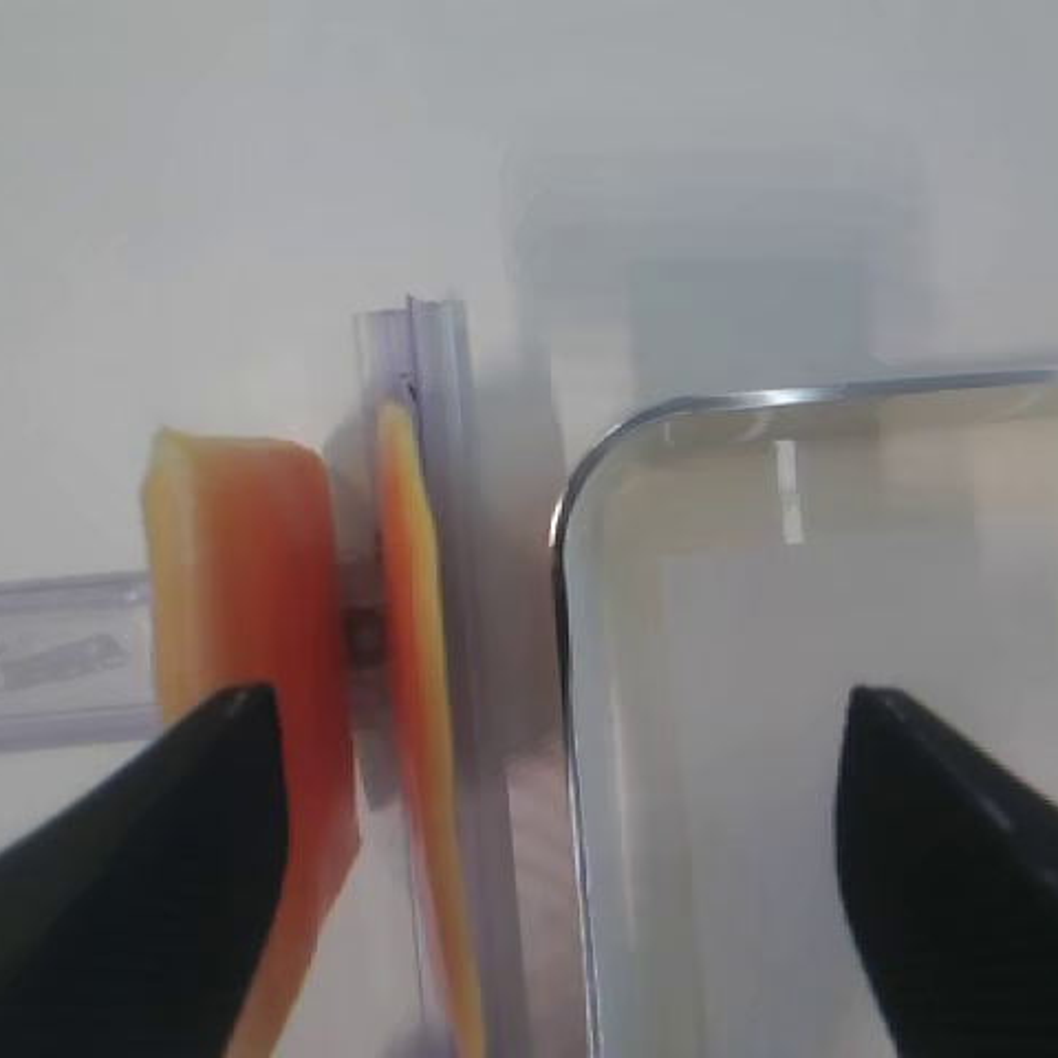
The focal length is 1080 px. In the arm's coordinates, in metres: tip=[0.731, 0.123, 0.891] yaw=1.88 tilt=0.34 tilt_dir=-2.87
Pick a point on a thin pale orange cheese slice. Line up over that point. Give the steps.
Thin pale orange cheese slice: pixel (239, 530)
Going straight down, the gripper lands at: (547, 597)
Offset right in the picture ~ -0.042 m
Offset up in the picture ~ 0.021 m
Picture right, in the arm's axes = (cos(yaw), sin(yaw)) = (cos(1.88), sin(1.88)) = (-0.304, 0.953)
Picture up, in the arm's axes = (-sin(yaw), cos(yaw)) = (-0.953, -0.304)
Move = offset right * picture right + offset up * picture up = -0.042 * (-0.304, 0.953) + 0.021 * (-0.953, -0.304) = (-0.007, -0.046) m
Target = tip + move = (0.731, 0.123) + (-0.007, -0.046) = (0.724, 0.077) m
Distance to move = sqrt((-0.007)**2 + (-0.046)**2) = 0.047 m
Lined up before moving (within 0.02 m)? 0.047 >= 0.02, so no
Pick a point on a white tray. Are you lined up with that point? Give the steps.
White tray: pixel (1019, 545)
Going straight down, the gripper lands at: (547, 597)
Offset right in the picture ~ 0.099 m
Offset up in the picture ~ 0.010 m
Picture right, in the arm's axes = (cos(yaw), sin(yaw)) = (cos(1.88), sin(1.88)) = (-0.304, 0.953)
Picture up, in the arm's axes = (-sin(yaw), cos(yaw)) = (-0.953, -0.304)
Move = offset right * picture right + offset up * picture up = 0.099 * (-0.304, 0.953) + 0.010 * (-0.953, -0.304) = (-0.040, 0.091) m
Target = tip + move = (0.731, 0.123) + (-0.040, 0.091) = (0.691, 0.214) m
Distance to move = sqrt((-0.040)**2 + 0.091**2) = 0.099 m
Lined up (within 0.02 m)? 0.099 >= 0.02, so no
